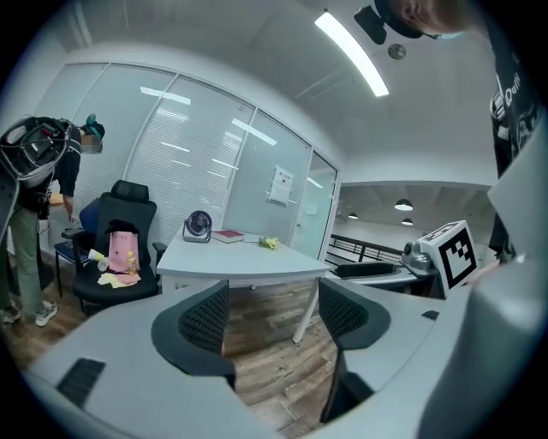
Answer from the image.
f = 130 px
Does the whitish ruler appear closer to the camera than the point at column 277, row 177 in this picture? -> I don't see any whitish ruler in this image.
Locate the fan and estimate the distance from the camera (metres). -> column 197, row 226, 0.72 metres
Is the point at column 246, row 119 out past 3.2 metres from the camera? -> No
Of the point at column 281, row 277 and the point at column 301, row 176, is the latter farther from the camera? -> Yes
